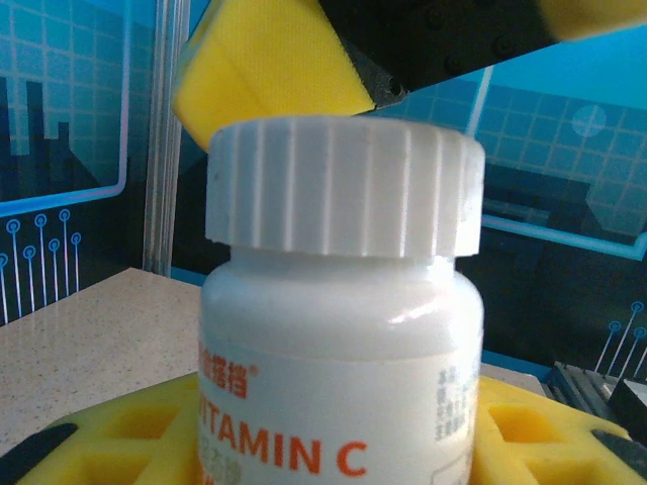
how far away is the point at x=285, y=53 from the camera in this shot Approx. 103 mm.
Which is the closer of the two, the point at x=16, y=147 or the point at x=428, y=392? The point at x=428, y=392.
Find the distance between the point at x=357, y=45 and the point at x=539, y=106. Approx. 548 mm.
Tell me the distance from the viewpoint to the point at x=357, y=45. Approx. 119 mm.
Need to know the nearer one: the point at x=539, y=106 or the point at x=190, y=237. The point at x=539, y=106.
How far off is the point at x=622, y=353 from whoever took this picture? Approx. 613 mm.
